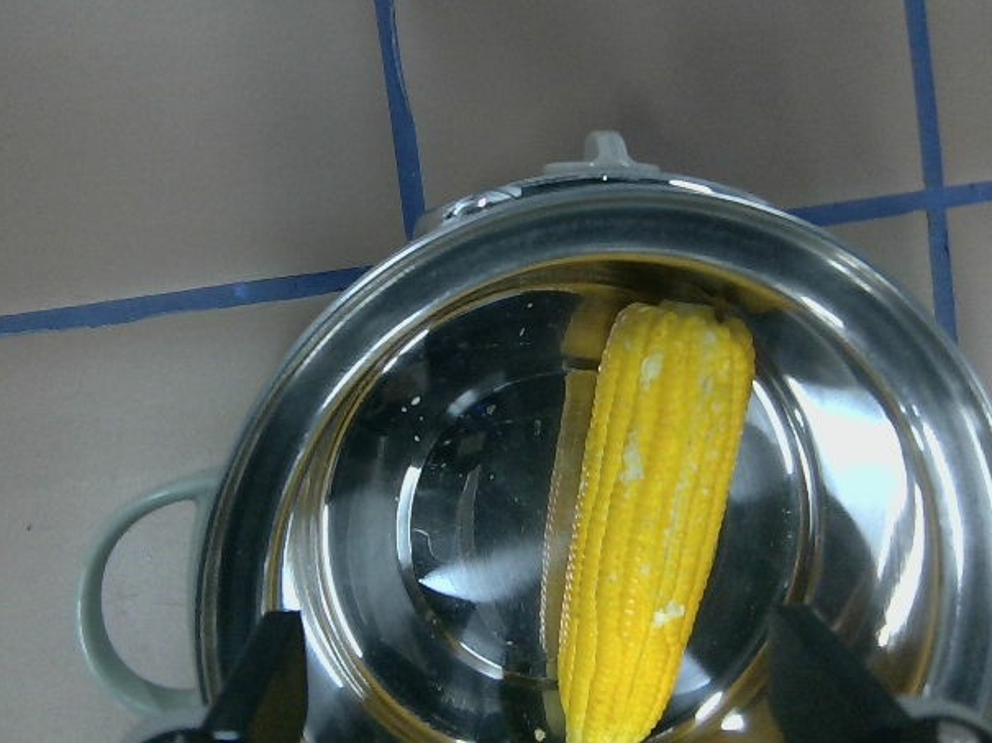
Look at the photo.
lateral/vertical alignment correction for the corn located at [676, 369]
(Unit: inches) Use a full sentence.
Relative to where the gripper currently aims, the corn lies 2.1in to the right and 1.6in up.
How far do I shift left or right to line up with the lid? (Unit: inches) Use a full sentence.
Measured left/right from the fingertips, the lid sits 1.7in to the left.
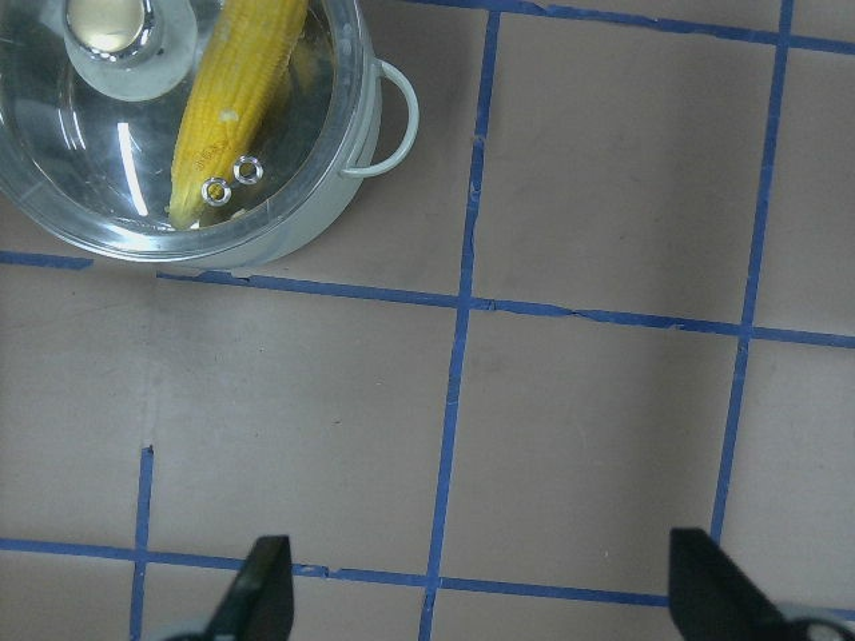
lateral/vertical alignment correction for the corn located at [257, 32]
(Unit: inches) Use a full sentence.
Relative to where the gripper currently aims, the corn lies 4.8in to the left and 8.4in up.
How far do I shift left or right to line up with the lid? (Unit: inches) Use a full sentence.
Measured left/right from the fingertips, the lid sits 8.7in to the left.
